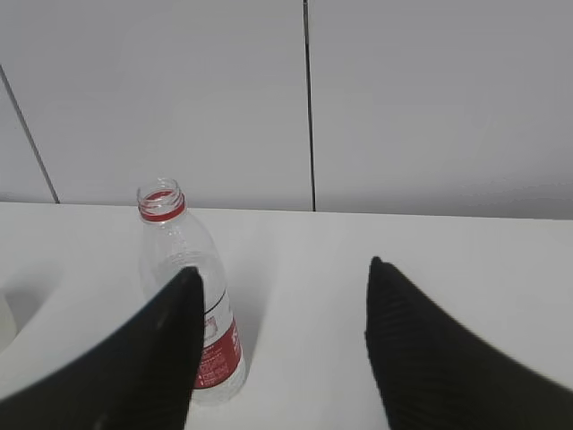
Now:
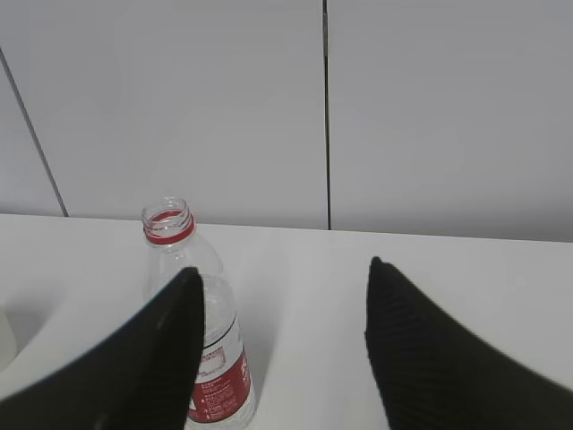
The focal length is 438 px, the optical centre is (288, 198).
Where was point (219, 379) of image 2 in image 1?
[212, 347]
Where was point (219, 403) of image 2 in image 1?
[212, 370]
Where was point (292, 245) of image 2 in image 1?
[279, 227]
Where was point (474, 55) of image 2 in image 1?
[448, 43]
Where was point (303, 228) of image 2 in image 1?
[289, 211]
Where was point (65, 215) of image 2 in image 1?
[57, 202]
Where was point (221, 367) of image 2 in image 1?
[213, 336]
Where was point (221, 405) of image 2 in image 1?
[214, 371]
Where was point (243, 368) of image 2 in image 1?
[234, 337]
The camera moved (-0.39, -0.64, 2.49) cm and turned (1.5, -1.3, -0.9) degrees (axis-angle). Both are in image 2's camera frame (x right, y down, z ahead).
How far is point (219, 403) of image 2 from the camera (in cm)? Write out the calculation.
In image 1: (212, 370)
Lens distortion: small
With the camera's turn undone = (212, 370) rotated by (-1.5, 1.3, 0.9) degrees = (219, 382)
Disparity in y = 382 - 403 = -21 px
Pixels from centre = 382 - 198 = 184 px
Depth = (focal length * move down - pixels from centre * move ahead) / disparity = (438 * (-0.64) - 184 * 2.49) / (-21) = (-280.32 - 458.16) / (-21) = -738.48 / (-21) = 35.2 cm
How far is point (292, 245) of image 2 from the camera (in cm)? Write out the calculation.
In image 1: (279, 227)
Lens distortion: small
With the camera's turn undone = (279, 227) rotated by (-1.5, 1.3, 0.9) degrees = (288, 238)
Disparity in y = 238 - 245 = -7 px, too small to triangulate
Estimated depth: about 58.4 cm
